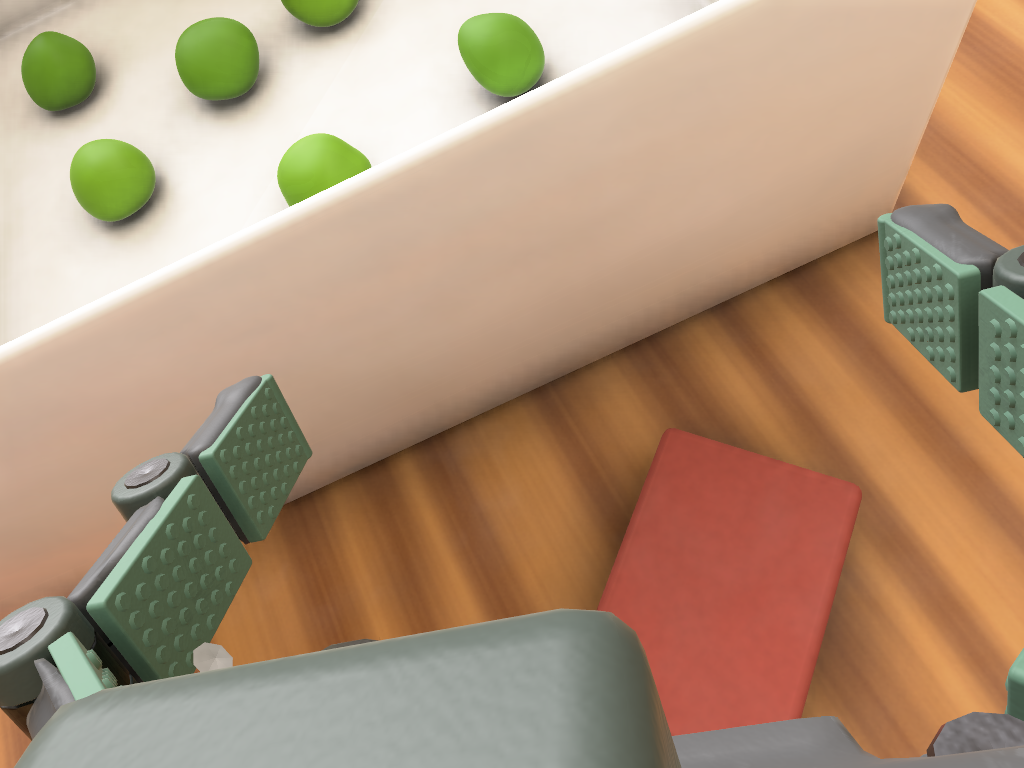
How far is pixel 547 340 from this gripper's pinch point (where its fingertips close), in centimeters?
20.3

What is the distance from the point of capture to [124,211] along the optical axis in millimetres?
517

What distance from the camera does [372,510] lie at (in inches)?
16.29

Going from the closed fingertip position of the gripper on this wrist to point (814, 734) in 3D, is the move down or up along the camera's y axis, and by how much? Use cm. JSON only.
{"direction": "down", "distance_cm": 3.3}

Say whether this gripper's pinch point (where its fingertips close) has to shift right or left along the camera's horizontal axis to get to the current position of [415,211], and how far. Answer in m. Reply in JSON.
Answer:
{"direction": "left", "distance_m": 0.046}

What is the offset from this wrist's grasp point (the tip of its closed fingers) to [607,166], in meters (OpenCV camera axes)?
(0.024, -0.072, 0.106)

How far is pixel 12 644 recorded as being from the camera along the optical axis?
11.1 cm

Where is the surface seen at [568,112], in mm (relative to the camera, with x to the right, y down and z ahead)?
(19, -90, 247)

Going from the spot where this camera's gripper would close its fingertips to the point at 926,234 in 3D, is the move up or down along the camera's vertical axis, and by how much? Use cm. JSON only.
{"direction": "up", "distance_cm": 1.9}

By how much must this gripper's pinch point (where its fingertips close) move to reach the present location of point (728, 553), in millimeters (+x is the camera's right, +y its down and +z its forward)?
(81, 82, 150)

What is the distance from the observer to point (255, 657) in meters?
0.394

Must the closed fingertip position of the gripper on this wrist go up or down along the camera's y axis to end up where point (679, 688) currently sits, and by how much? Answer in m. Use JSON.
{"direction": "down", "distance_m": 0.133}

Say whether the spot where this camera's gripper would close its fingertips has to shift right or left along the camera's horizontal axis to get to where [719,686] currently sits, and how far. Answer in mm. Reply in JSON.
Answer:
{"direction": "right", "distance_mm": 72}

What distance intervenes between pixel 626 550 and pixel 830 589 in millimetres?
85

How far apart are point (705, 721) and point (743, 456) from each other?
0.113m

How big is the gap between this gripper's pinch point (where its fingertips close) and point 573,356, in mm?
229

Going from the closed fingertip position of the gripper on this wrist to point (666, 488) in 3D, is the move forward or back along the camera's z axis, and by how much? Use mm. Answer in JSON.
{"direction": "forward", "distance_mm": 168}

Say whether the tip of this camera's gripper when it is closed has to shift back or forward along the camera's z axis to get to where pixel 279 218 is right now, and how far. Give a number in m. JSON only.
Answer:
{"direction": "forward", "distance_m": 0.072}

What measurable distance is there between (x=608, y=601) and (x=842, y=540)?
10.2 centimetres

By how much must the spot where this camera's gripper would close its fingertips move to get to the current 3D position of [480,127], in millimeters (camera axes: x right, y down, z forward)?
(-22, -74, 69)
